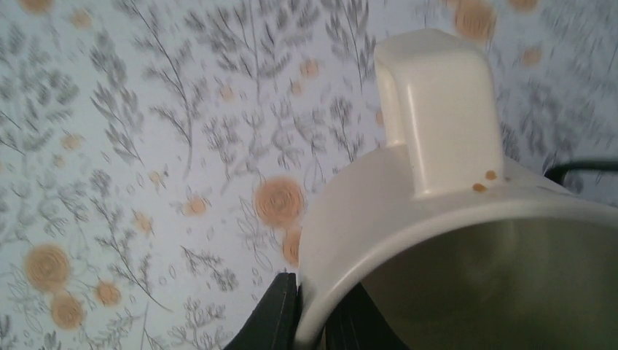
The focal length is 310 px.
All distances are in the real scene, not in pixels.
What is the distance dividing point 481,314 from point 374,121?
0.153m

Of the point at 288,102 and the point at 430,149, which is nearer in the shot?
the point at 430,149

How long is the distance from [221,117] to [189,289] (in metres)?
0.142

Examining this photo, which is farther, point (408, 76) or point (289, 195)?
point (289, 195)

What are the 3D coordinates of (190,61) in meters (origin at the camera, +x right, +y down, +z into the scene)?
(-0.095, -0.092, 0.246)

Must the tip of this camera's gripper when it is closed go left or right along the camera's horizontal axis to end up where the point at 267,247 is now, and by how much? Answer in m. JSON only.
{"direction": "left", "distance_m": 0.036}

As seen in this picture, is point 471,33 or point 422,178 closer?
point 422,178

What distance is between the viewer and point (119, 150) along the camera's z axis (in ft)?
0.827

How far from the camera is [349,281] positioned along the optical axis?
0.066 meters

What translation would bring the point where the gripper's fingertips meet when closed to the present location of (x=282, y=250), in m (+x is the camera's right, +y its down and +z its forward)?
(-0.024, 0.024, 0.155)

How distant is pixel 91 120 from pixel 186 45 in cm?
9.9

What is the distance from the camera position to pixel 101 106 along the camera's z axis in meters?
0.251

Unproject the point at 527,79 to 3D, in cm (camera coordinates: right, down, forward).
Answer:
(16.6, -7.5, 23.6)

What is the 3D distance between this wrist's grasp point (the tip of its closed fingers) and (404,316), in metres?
0.065

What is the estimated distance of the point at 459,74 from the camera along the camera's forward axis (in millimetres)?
64

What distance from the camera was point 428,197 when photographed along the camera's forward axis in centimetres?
6.7

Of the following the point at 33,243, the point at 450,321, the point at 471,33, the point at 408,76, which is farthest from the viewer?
the point at 33,243

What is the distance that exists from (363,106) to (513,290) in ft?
0.527

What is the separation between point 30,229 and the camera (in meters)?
0.258

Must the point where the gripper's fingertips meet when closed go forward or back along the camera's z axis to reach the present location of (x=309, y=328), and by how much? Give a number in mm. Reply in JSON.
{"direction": "back", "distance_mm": 28}

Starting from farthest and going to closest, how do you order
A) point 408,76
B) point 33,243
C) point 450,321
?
point 33,243
point 450,321
point 408,76

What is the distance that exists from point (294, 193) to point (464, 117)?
0.190 metres

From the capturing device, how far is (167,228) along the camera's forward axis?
0.832 ft

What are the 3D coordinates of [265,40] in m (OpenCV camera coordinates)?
(-0.035, -0.107, 0.243)

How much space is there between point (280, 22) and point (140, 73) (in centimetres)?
11.9

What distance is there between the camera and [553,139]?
0.237m

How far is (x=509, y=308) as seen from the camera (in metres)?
0.122
